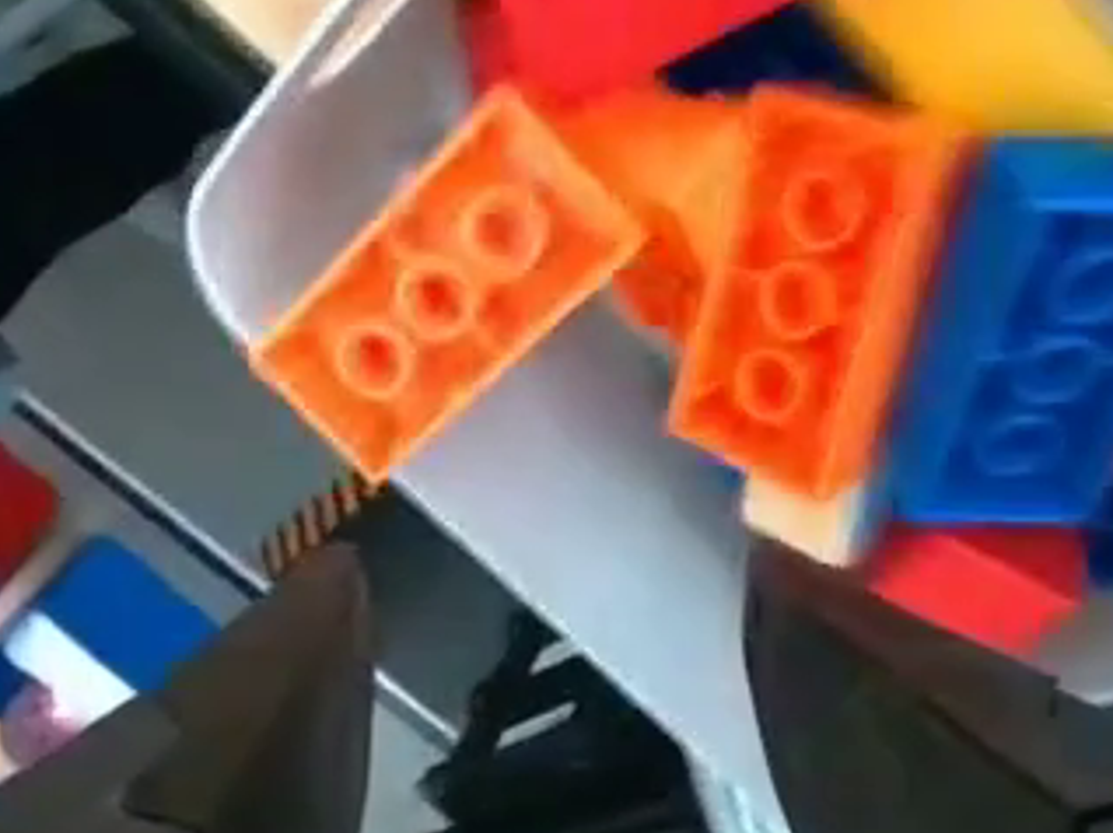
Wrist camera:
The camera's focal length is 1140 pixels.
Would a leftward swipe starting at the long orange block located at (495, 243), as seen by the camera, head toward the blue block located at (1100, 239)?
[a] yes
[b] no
b
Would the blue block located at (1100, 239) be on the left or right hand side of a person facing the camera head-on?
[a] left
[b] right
a
